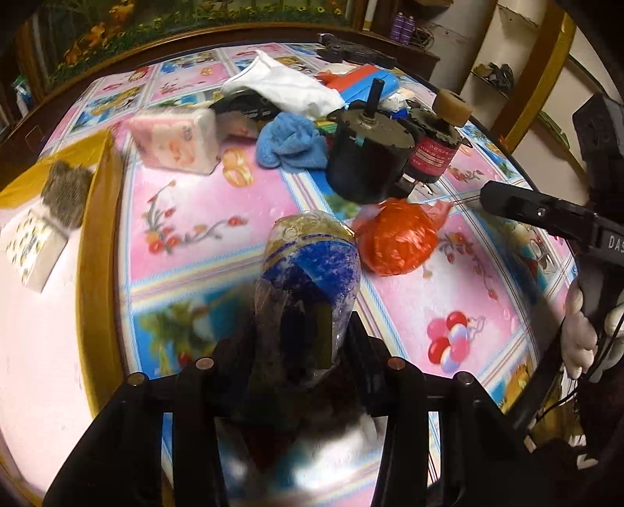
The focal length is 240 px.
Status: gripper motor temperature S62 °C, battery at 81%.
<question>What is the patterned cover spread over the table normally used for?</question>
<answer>Protecting and decorating a table</answer>
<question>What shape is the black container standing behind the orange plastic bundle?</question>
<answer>It is roughly cylindrical.</answer>
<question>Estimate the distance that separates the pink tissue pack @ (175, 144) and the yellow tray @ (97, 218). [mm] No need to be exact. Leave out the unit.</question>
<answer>79</answer>
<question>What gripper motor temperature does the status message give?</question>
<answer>S62 °C</answer>
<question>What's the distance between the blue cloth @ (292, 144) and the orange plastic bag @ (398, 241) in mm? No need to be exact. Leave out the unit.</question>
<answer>102</answer>
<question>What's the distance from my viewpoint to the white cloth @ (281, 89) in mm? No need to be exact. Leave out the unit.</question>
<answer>171</answer>
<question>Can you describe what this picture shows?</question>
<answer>A black gripper is over a cluttered table with a colourful patterned cover, holding or reaching for a shiny clear-and-blue package among cloths, jars, packets and a yellow-rimmed tray.</answer>
